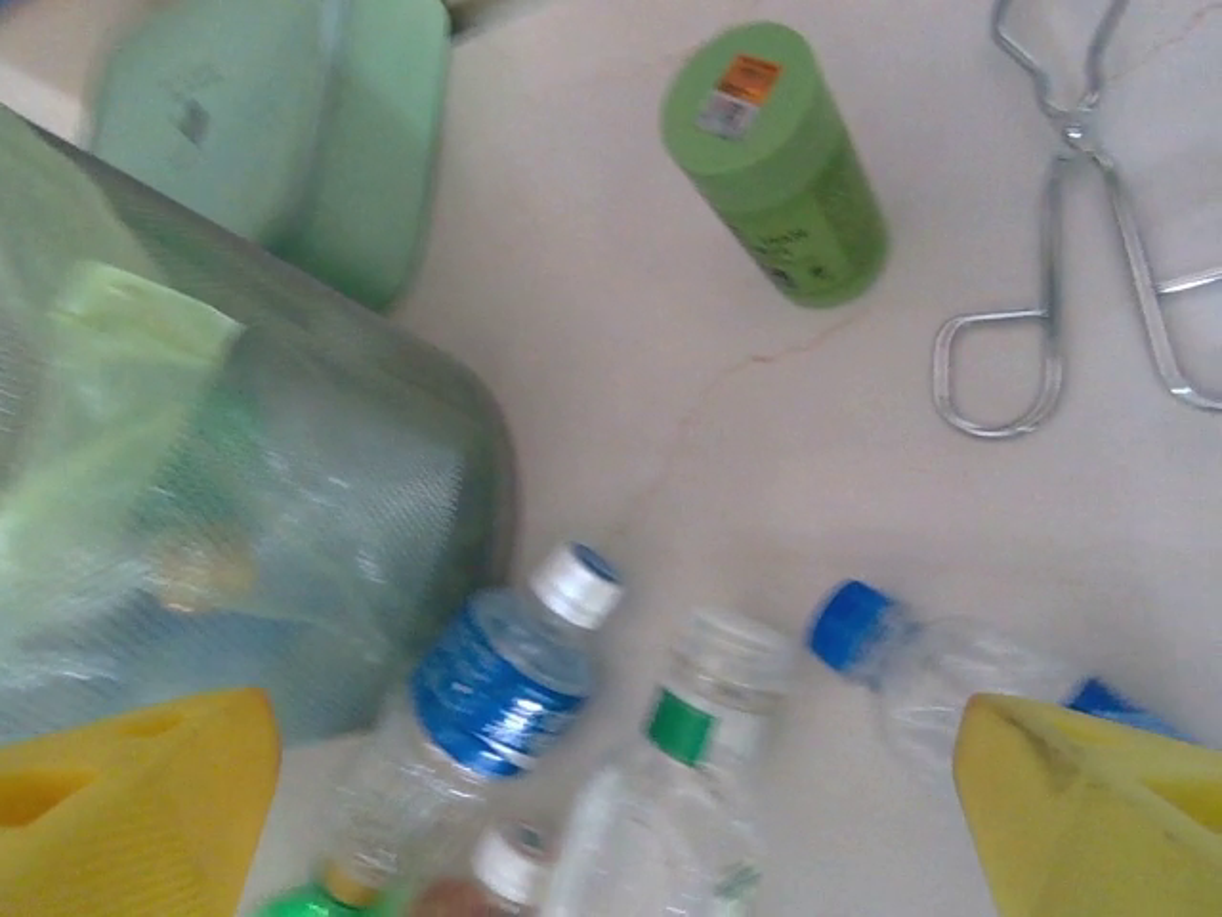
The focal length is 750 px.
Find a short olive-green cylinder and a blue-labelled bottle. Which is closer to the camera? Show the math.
Short olive-green cylinder: pixel (774, 161), depth ≈ 21.5 cm
Blue-labelled bottle: pixel (485, 688), depth ≈ 28.1 cm
Depths: 21.5 < 28.1
Answer: short olive-green cylinder
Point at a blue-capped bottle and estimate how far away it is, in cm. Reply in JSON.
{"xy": [917, 669], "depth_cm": 22.3}
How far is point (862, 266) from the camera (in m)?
0.282
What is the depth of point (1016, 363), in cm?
26.4
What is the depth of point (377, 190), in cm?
40.6
